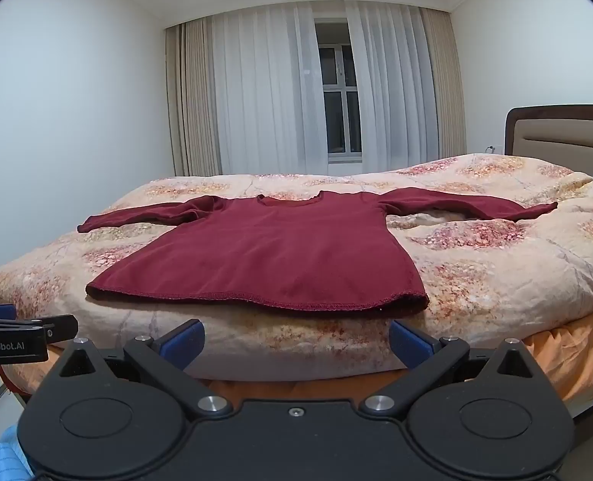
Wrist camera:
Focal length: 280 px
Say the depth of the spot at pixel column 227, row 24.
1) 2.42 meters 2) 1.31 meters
1
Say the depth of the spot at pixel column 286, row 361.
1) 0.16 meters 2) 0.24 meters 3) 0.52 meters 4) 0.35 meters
2
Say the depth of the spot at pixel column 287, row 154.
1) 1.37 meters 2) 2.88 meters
2
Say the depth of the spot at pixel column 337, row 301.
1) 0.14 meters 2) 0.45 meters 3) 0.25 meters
3
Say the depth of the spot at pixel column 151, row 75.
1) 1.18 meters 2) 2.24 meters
2
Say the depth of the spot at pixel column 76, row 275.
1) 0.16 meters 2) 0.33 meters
2
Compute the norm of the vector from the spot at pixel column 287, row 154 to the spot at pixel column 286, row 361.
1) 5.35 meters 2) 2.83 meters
2
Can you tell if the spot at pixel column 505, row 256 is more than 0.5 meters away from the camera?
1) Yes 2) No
2
